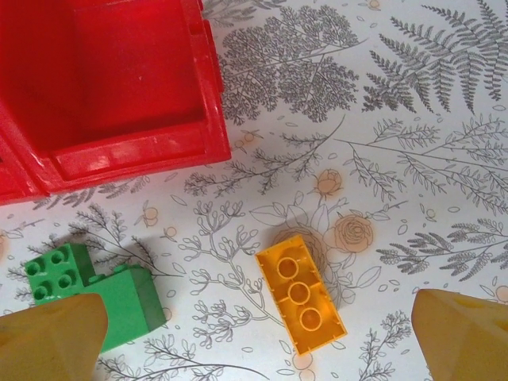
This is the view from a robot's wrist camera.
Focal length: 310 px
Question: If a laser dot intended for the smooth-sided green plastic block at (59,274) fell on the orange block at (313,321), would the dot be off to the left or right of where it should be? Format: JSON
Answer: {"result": "right"}

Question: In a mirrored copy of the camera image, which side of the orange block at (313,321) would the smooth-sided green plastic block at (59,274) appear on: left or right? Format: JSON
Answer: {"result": "right"}

